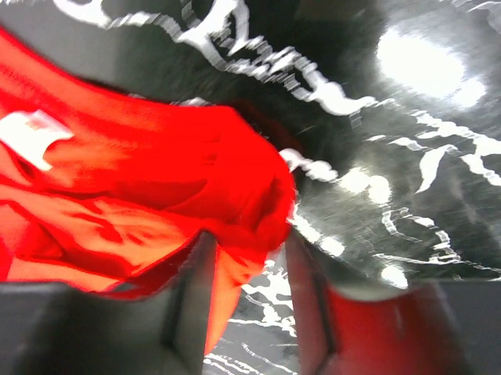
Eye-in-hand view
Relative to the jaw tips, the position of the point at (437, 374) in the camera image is lower.
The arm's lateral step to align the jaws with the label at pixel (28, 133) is 4 inches to the left.
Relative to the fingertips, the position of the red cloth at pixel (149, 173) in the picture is higher.
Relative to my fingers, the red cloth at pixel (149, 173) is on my left.
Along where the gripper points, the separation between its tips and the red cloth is 1 inch.
